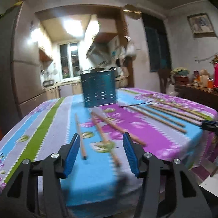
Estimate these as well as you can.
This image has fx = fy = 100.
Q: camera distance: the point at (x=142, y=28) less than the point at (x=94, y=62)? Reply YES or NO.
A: YES
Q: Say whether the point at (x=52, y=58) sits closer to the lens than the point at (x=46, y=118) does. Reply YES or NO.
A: NO
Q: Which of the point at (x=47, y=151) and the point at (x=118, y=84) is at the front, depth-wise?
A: point at (x=47, y=151)
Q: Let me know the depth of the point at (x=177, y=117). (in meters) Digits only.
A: 0.25
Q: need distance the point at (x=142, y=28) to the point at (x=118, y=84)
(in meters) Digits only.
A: 1.18
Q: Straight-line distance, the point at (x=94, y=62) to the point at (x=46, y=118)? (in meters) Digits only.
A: 3.21
